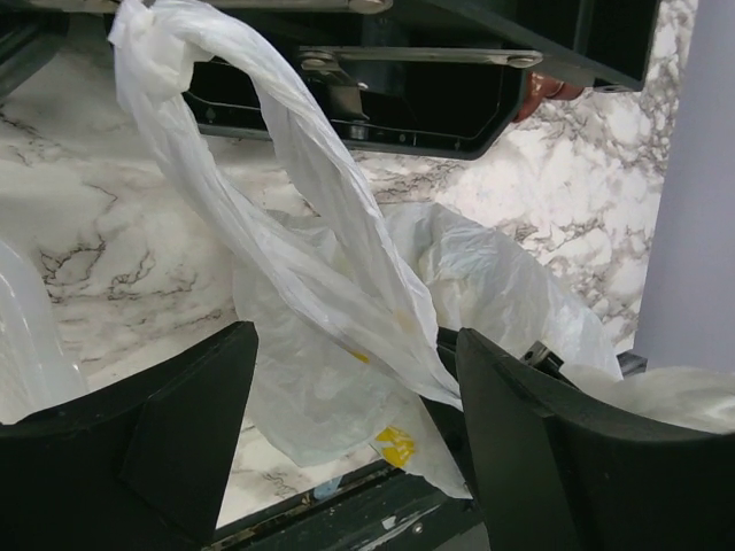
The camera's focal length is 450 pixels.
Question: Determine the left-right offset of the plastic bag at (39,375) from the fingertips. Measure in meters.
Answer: left: 0.112

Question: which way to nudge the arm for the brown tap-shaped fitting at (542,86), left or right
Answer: right

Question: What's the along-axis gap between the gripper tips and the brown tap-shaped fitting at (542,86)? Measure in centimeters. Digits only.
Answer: 31.9

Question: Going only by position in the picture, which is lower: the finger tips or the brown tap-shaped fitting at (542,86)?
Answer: the finger tips

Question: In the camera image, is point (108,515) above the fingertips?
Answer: no

